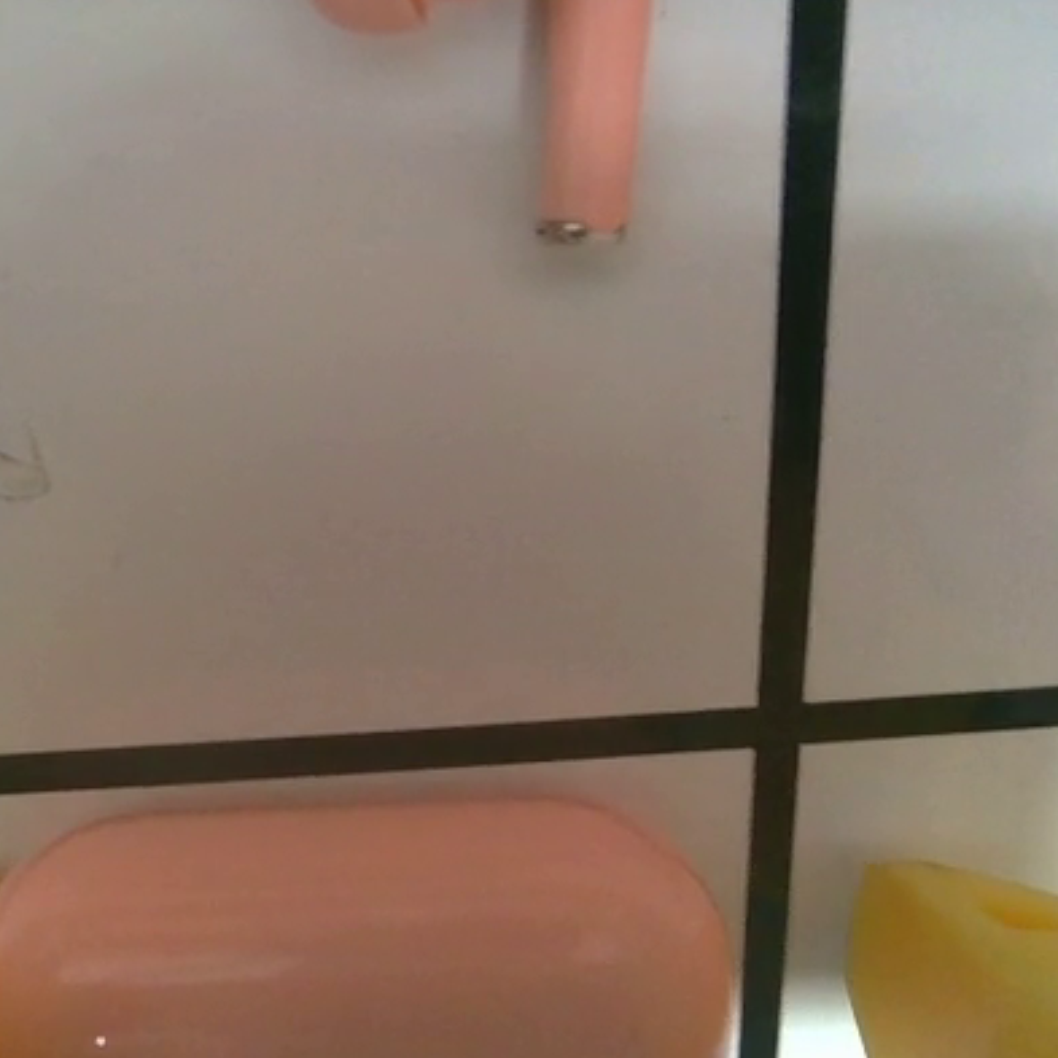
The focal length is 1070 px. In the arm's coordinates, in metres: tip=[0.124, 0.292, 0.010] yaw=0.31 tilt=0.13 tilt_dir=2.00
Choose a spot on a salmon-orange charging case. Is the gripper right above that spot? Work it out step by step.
Salmon-orange charging case: at (348, 992)
Spot straight below the gripper: (424, 923)
Gap right in the image ≈ -0.005 m
Gap up in the image ≈ 0.006 m (measured in the arm's xy plane; from this camera angle, the point appears below the landing spot)
Image right, in the arm's axes = (cos(yaw), sin(yaw)) = (cos(0.31), sin(0.31)) = (0.952, 0.305)
Image up, in the arm's axes = (-sin(yaw), cos(yaw)) = (-0.305, 0.952)
Move = gap right × image right + gap up × image up = -0.005 × (0.952, 0.305) + 0.006 × (-0.305, 0.952) = (-0.007, 0.004) m
Target = tip + move = (0.124, 0.292) + (-0.007, 0.004) = (0.117, 0.296) m
Distance to move = √((-0.007)² + 0.004²) = 0.008 m
Lined up (within 0.02 m)? 0.008 < 0.02, so yes
